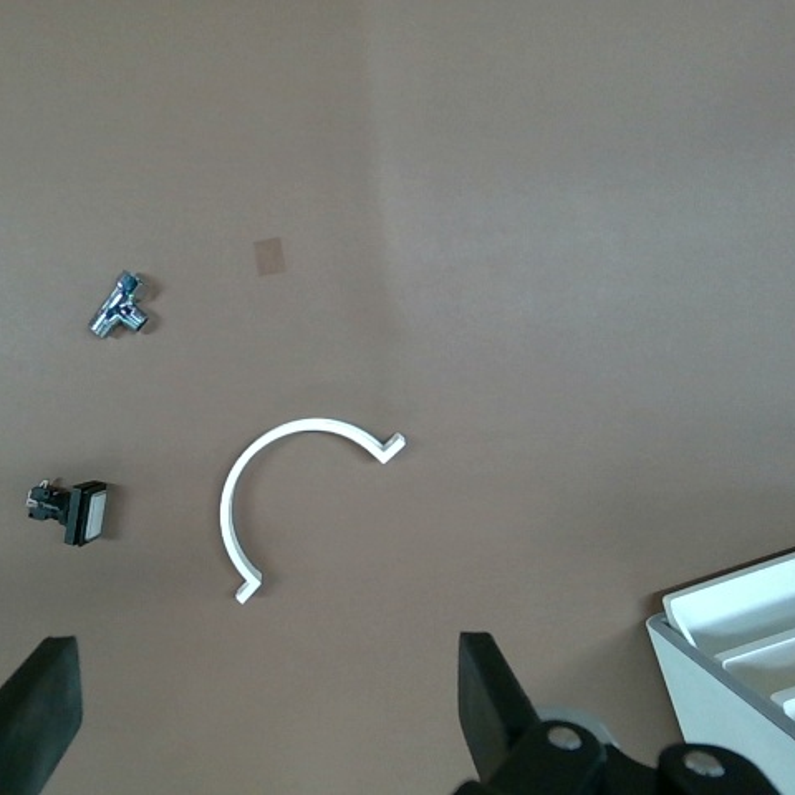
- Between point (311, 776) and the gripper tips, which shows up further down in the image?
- point (311, 776)
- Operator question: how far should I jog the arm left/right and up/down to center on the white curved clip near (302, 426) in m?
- right by 0.000m, up by 0.009m
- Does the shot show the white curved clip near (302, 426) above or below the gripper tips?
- above
